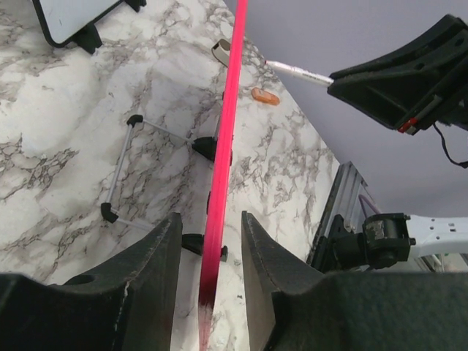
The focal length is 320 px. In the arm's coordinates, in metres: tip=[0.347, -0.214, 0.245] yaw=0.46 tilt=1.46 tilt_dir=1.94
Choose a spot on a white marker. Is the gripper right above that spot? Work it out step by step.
White marker: at (320, 80)
Where the gripper would land: (64, 297)
Offset right in the image: about 0.133 m
Offset up in the image: about 0.189 m
Image right, in the arm's axes = (cos(yaw), sin(yaw)) = (cos(0.46), sin(0.46)) = (0.896, 0.444)
Image up, in the arm's axes = (-sin(yaw), cos(yaw)) = (-0.444, 0.896)
Move = offset right * image right + offset up * image up = 0.133 * (0.896, 0.444) + 0.189 * (-0.444, 0.896) = (0.035, 0.228) m
Target = tip + move = (0.347, -0.214) + (0.035, 0.228) = (0.382, 0.014) m
Distance to move = sqrt(0.035^2 + 0.228^2) = 0.231 m
Lined up (within 0.02 m)? 0.231 >= 0.02, so no
